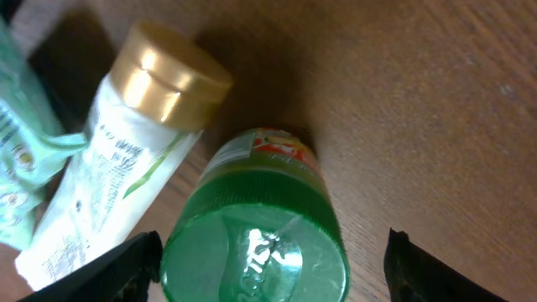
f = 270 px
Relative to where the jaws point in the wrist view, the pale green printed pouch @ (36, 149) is 2.1 cm up.
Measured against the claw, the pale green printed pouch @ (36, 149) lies left.
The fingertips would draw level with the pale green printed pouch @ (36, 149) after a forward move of 3.7 cm.
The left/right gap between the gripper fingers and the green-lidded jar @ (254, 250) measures 0.4 cm left.
